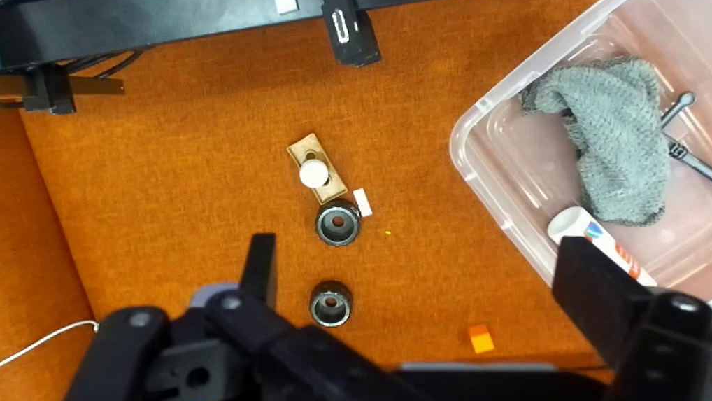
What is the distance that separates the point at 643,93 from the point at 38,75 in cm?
61.1

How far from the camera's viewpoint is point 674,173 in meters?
0.65

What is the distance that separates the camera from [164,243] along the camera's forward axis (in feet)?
2.35

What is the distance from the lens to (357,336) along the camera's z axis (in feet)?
2.47

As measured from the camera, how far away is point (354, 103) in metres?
0.65

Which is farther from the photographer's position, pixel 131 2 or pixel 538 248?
pixel 538 248

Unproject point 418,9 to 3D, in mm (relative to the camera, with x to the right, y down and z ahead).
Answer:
(75, -231, 621)

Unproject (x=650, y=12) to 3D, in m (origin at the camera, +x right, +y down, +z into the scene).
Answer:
(0.302, -0.194, 0.545)

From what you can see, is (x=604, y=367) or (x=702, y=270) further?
(x=604, y=367)

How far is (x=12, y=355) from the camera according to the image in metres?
0.68

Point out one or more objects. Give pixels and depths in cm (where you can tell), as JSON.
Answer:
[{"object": "black ring", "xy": [338, 232]}, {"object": "sofa", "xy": [212, 126], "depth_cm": 66.5}]

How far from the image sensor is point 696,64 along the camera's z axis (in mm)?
561

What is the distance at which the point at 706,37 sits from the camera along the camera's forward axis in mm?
514

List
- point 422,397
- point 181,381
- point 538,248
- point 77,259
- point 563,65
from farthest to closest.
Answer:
point 77,259 > point 563,65 > point 538,248 > point 181,381 > point 422,397

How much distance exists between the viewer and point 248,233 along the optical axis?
0.71m

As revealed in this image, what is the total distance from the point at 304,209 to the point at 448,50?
0.28 m

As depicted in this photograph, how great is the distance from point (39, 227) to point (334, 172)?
424 millimetres

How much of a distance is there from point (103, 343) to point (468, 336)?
0.70 meters
